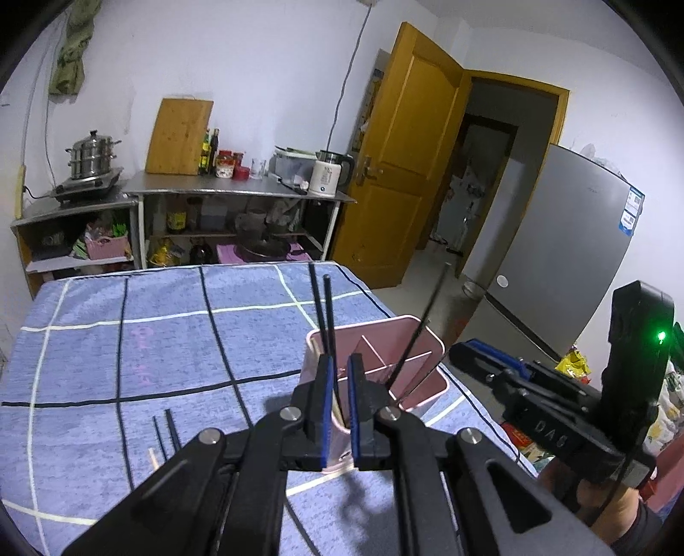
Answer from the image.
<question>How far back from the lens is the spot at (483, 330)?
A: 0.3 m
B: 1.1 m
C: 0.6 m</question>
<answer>B</answer>
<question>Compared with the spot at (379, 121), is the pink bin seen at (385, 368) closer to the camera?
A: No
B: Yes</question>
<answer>B</answer>
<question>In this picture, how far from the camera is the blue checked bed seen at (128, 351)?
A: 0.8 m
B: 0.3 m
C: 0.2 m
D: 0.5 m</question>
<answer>B</answer>
